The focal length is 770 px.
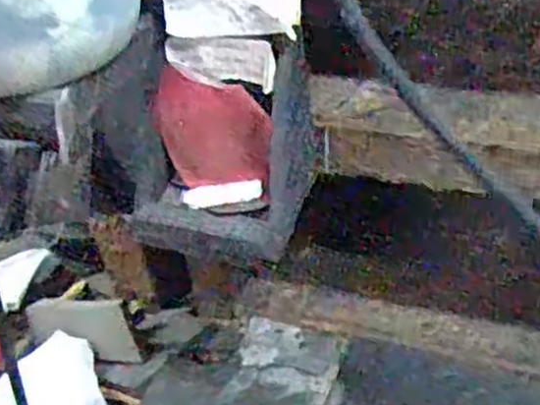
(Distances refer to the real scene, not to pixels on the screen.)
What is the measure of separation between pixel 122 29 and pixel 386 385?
1.096 feet

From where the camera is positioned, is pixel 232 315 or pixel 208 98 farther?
pixel 232 315

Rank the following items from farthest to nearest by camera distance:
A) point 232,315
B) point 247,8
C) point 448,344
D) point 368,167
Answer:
point 232,315 → point 448,344 → point 368,167 → point 247,8

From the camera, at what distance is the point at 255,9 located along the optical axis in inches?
18.32

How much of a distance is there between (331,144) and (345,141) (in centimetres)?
1.0

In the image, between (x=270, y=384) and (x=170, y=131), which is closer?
(x=170, y=131)

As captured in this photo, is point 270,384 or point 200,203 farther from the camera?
point 270,384

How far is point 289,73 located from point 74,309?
31.1 cm

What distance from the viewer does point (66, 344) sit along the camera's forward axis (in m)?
0.65

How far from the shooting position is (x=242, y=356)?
2.112 ft

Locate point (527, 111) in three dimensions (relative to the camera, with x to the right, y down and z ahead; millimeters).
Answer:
(168, -59, 500)

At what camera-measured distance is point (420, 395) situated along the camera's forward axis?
58.3 cm

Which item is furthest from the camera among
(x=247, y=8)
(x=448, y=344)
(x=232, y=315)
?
(x=232, y=315)

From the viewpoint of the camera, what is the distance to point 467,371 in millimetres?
589

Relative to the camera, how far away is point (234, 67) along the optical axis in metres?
0.50

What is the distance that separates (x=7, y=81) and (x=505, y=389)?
16.09 inches

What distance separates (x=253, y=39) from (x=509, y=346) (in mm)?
313

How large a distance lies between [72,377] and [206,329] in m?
0.12

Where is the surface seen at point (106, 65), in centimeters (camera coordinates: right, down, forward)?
(-9.7, -8.1, 45.4)

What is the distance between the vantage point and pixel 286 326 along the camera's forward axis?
0.67m

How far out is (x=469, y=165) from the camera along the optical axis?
1.823ft

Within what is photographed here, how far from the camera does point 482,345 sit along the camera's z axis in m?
0.60

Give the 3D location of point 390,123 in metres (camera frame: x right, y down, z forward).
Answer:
(0.085, -0.056, 0.539)
